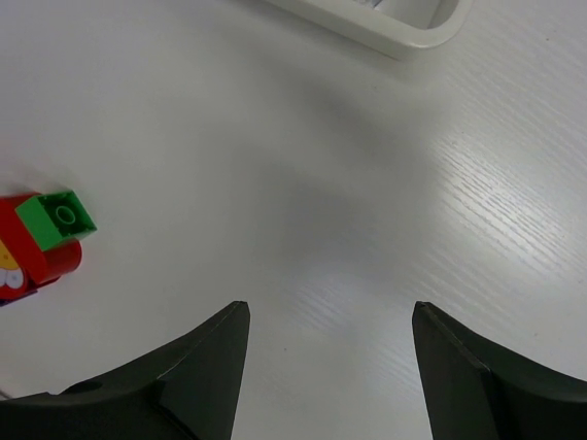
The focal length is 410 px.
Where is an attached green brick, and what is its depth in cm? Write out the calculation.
Pixel: (56, 218)
Endpoints: (41, 195), (69, 240)
Apparent size = sqrt((69 - 41)**2 + (240 - 195)**2) = 53 px
Real size ~ 3.3 cm
Distance from the camera = focal length * real size / apparent size = 410 * 3.3 / 53 = 25.5 cm
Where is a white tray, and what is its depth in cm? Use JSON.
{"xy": [399, 28], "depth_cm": 13.9}
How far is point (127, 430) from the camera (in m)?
0.062
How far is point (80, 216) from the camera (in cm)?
27.6
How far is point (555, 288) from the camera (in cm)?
24.4
